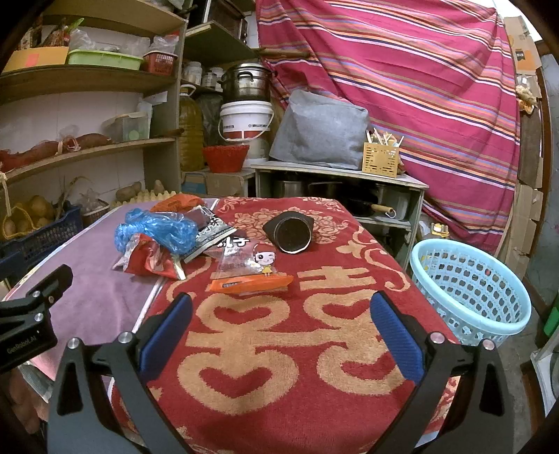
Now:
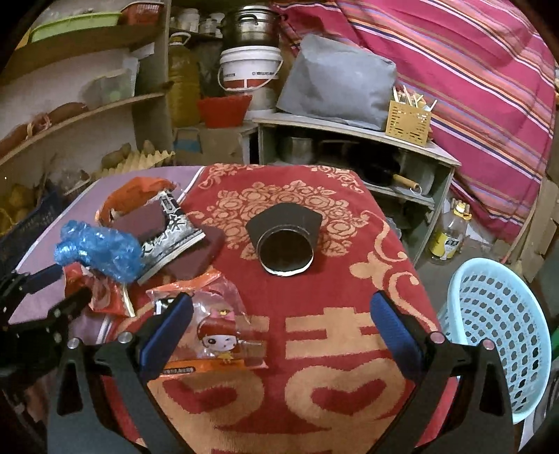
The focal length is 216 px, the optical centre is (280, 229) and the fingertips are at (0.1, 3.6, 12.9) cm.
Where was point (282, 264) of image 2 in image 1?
[291, 245]
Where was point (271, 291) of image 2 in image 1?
[284, 260]
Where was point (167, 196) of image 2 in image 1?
[204, 207]
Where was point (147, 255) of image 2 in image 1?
[196, 240]
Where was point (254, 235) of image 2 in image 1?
[270, 228]
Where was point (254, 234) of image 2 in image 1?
[270, 228]
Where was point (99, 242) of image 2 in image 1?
[165, 221]
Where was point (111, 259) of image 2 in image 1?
[173, 234]
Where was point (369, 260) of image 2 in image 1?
[349, 244]
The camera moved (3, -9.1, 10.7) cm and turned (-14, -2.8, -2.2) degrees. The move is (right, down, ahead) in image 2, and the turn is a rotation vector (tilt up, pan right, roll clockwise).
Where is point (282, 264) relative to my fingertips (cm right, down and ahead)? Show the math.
Match in image 1: (291, 245)
Lens distortion: small
With the camera's turn undone = (291, 245) rotated by (14, 2.8, 2.2) degrees = (302, 192)
Shift in y = 192 - 264 = -72 px
Pixels from centre = 192 - 229 = -37 px
Depth = (focal length * move down - pixels from centre * move ahead) / shift = (216 * (-9.1) - (-37) * 10.7) / (-72) = (-1965.6 - (-395.9)) / (-72) = -1569.7 / (-72) = 21.8 cm
Right of the camera = (x - centre x) * depth / focal length = (282 - 280) * 21.8 / 216 = 0.2 cm
Down from the camera = (y - centre y) * depth / focal length = (264 - 229) * 21.8 / 216 = 3.5 cm
From the fingertips = (right, down, depth) - fingertips = (0.2, 3.5, 21.8) - (0.1, 3.6, 12.9) = (0.1, -0.1, 8.9) cm
If I closed now, would that point be between the fingertips? no
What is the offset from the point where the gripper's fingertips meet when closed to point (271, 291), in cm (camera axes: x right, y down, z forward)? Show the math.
Match in image 1: (284, 260)
Lens distortion: small
With the camera's turn undone = (284, 260) rotated by (14, 2.8, 2.2) degrees = (294, 207)
Shift in y = 207 - 291 = -84 px
Pixels from centre = 207 - 229 = -22 px
Depth = (focal length * move down - pixels from centre * move ahead) / shift = (216 * (-9.1) - (-22) * 10.7) / (-84) = (-1965.6 - (-235.4)) / (-84) = -1730.2 / (-84) = 20.6 cm
Right of the camera ≈ -0.9 cm
Down from the camera ≈ 6.1 cm
From the fingertips = (right, down, depth) - fingertips = (-0.9, 6.1, 20.6) - (0.1, 3.6, 12.9) = (-1.0, 2.5, 7.7) cm
If I closed now, would that point be between the fingertips? no
